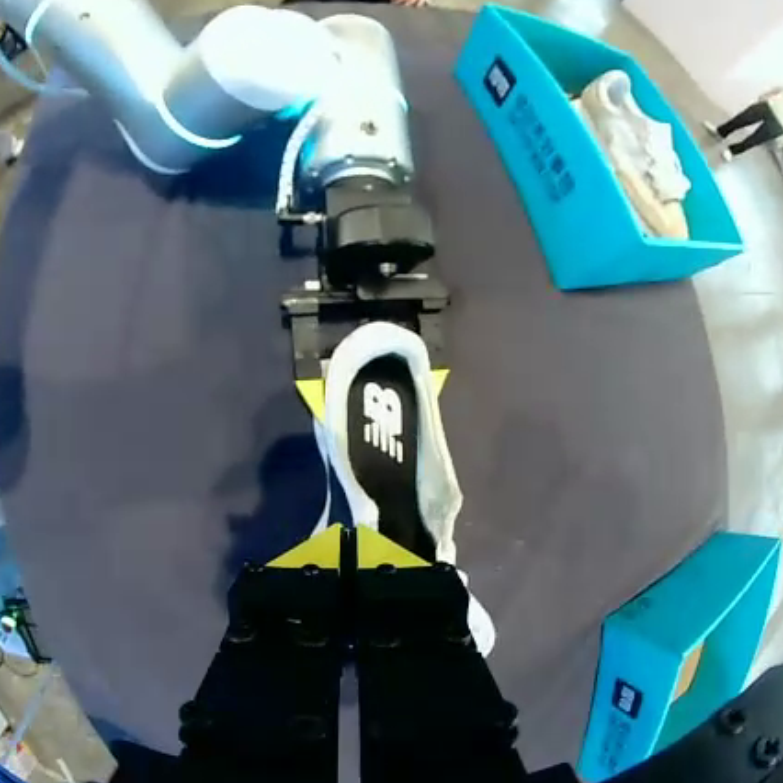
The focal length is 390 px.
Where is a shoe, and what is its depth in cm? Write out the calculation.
Pixel: (385, 442)
Opposite edges: (327, 464), (443, 435)
Apparent size = √((443 - 327)² + (464 - 435)²) = 120 px
Actual size ≈ 8.2 cm
Depth = focal length · actual size / apparent size = 390 · 8.2 / 120 = 26.6 cm
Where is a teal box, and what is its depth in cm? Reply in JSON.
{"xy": [579, 225], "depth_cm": 31.2}
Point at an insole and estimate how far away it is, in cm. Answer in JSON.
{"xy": [381, 405], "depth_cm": 29.8}
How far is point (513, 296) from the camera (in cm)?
36.9
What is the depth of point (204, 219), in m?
0.340
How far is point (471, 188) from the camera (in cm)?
38.3
